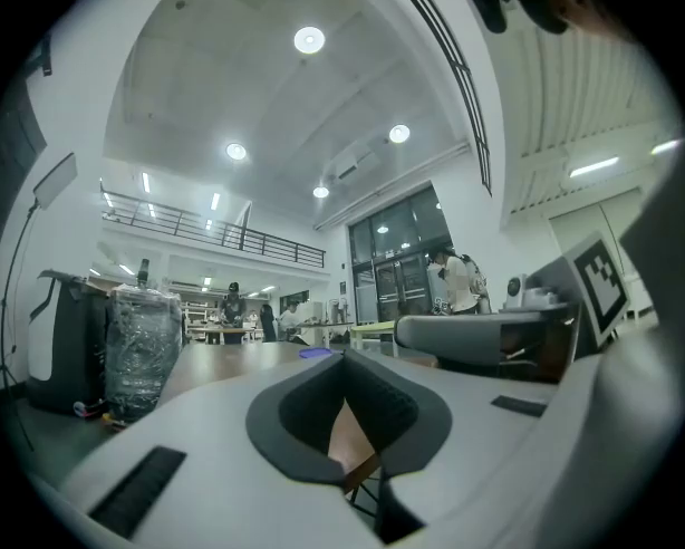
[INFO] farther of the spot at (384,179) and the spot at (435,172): the spot at (384,179)
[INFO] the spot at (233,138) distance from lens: 3.6 m
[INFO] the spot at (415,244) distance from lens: 4.9 m
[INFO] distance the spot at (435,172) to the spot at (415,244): 2.3 m
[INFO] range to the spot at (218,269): 4.4 m
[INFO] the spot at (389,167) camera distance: 5.1 m
